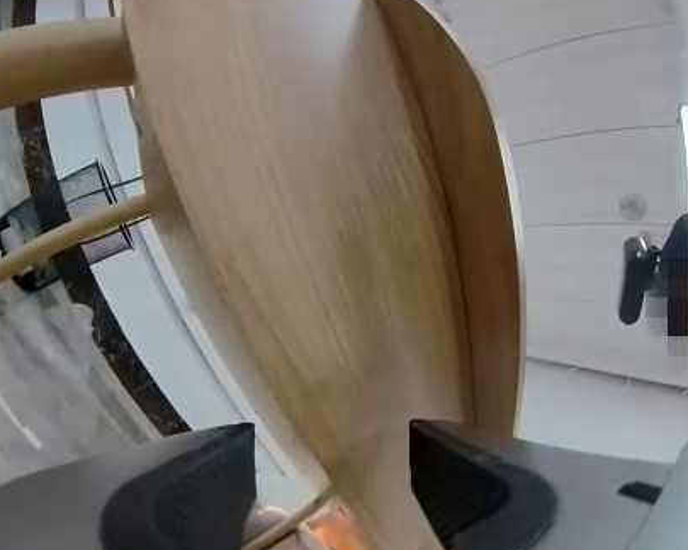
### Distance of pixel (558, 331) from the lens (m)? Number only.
2.18

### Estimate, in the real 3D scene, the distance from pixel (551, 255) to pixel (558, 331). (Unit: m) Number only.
0.84

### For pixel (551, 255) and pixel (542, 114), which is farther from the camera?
pixel (551, 255)

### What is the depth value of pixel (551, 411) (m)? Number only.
1.70

